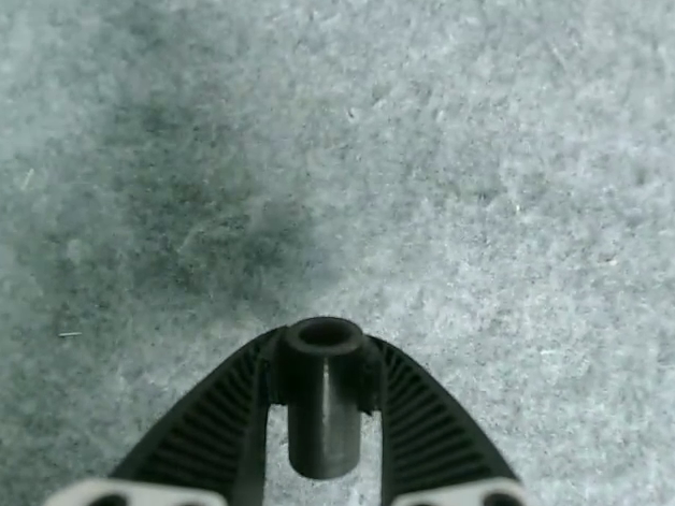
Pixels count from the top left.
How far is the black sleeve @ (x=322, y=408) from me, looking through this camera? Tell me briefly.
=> Somewhere near 10.9 centimetres.
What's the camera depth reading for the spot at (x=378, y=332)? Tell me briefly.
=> 17.6 centimetres from the camera.
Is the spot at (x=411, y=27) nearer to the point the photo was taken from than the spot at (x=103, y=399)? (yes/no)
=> no
